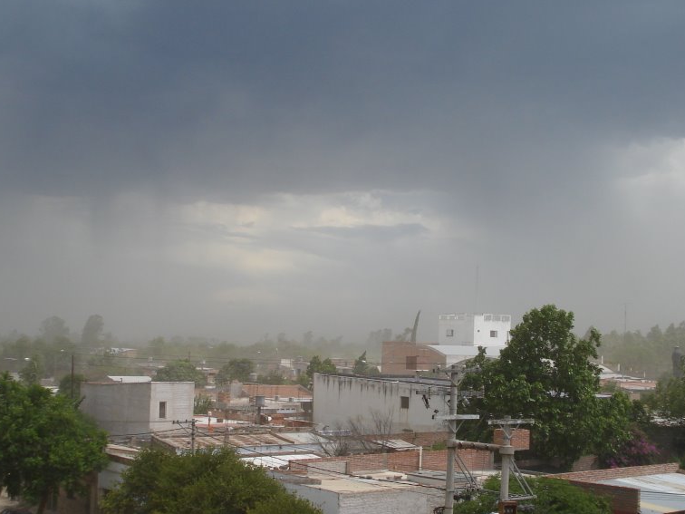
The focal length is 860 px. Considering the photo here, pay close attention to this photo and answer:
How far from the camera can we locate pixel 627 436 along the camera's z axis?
4464cm

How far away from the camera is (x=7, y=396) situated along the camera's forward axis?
40.8 metres

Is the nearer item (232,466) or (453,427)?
(453,427)

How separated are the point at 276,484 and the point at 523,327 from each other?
19814mm

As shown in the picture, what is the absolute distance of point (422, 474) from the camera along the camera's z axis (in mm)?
36854

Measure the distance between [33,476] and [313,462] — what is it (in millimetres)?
12959

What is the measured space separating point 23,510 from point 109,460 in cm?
520

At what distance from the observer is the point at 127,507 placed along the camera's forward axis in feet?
113

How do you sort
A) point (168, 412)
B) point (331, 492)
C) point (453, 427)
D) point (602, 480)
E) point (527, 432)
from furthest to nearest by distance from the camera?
point (168, 412), point (527, 432), point (602, 480), point (331, 492), point (453, 427)

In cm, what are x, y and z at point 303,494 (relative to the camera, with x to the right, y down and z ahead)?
(-137, 829, 2992)

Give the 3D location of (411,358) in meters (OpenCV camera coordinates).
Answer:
(6.42, 9.41, 79.05)

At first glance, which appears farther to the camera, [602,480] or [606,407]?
[606,407]

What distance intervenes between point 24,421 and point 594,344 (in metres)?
29.2

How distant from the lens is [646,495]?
32831mm

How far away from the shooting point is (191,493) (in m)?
29.9

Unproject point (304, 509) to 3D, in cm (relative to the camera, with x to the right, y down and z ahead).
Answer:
(-120, 808, 2746)

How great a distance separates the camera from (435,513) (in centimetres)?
2304

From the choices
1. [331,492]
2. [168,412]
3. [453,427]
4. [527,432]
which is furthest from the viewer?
[168,412]

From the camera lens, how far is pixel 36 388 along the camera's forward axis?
4121 cm

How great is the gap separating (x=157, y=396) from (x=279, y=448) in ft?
49.2

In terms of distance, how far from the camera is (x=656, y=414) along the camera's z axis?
58.9 meters

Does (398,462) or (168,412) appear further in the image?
(168,412)

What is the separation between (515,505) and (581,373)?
25548 mm
